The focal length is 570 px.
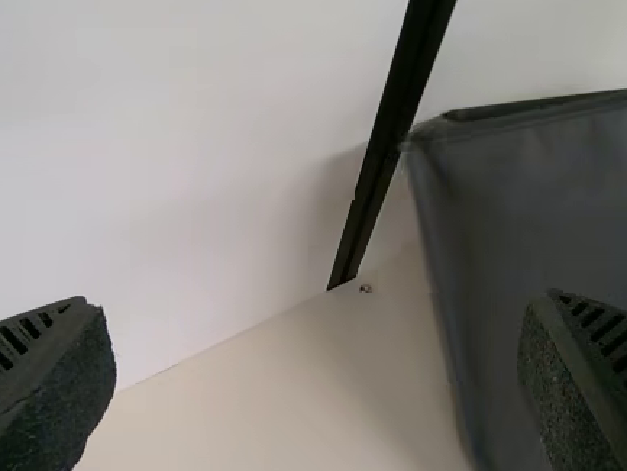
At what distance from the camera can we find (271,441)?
18.26 inches

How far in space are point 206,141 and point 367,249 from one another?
269 mm

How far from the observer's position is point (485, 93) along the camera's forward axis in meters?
0.480

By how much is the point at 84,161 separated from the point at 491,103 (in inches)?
13.88

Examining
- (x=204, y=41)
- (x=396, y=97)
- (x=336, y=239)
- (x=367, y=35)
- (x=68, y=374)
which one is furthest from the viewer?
(x=336, y=239)

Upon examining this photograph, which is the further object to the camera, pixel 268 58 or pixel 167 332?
pixel 167 332

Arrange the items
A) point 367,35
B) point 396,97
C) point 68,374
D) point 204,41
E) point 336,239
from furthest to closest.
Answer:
point 336,239, point 396,97, point 367,35, point 204,41, point 68,374

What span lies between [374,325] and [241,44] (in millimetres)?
333

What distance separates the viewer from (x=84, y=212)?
0.315 m

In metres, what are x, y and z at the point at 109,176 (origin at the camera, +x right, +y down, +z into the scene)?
(-0.107, -0.031, 0.307)

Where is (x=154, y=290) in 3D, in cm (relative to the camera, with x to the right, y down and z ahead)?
(-11.0, 3.9, 40.0)

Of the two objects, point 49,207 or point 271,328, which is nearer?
point 49,207

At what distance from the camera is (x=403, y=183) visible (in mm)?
507

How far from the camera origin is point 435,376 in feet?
1.734

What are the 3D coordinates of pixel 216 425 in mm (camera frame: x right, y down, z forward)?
(-80, 157, 466)

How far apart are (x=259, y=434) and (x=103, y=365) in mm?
382

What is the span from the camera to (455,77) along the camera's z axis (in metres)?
0.436

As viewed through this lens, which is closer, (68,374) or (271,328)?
(68,374)

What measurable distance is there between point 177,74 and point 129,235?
0.356ft

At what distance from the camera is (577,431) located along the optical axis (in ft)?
0.277

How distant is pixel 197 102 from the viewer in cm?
30.6

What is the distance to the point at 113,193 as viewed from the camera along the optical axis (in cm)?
31.7

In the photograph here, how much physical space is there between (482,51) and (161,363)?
0.360 meters
